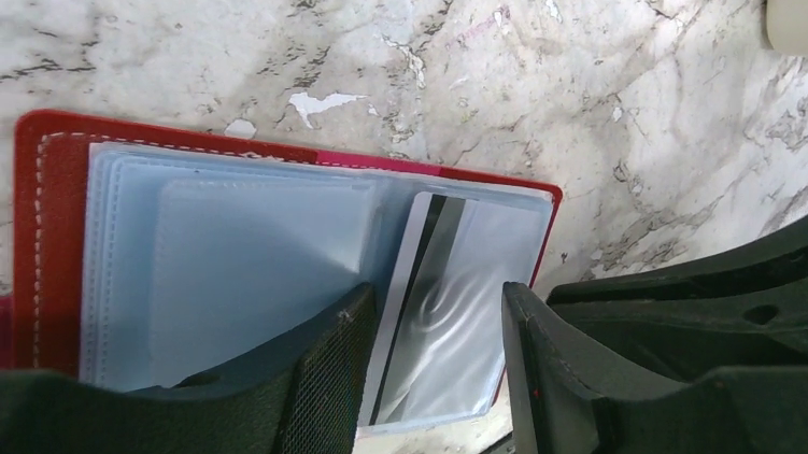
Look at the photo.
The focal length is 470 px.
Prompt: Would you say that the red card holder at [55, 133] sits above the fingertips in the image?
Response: yes

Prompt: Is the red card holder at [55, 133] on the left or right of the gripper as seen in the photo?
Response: left

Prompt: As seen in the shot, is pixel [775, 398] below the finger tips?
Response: yes

